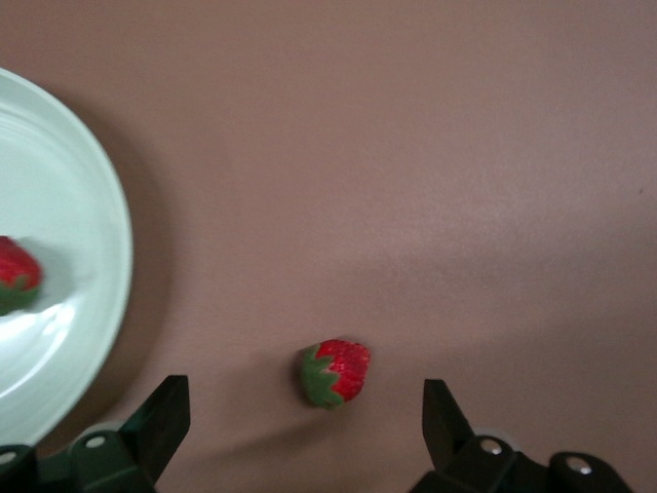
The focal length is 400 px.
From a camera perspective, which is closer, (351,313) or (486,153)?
(351,313)

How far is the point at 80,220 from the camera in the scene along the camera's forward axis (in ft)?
0.64

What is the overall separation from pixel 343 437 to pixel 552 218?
0.17 m

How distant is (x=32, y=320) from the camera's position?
188mm

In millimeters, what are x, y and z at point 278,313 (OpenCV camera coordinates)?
(-27, 32, 206)

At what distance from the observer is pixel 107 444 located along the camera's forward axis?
10.4cm

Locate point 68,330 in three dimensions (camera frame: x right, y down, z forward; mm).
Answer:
(-125, 38, 188)

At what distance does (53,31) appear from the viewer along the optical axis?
217mm

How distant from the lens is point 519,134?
0.766 feet

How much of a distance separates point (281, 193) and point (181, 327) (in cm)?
8.6

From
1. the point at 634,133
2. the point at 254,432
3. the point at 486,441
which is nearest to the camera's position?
the point at 486,441

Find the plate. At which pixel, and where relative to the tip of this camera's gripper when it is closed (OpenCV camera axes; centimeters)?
(98,258), offset (-10.3, -5.9, 2.7)

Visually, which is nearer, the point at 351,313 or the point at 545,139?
the point at 351,313

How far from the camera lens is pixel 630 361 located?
0.22 metres

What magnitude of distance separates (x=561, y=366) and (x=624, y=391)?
38mm

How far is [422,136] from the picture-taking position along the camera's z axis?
22.8 centimetres

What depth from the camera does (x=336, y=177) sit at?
22.0 centimetres

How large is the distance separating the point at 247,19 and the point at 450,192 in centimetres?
15.4
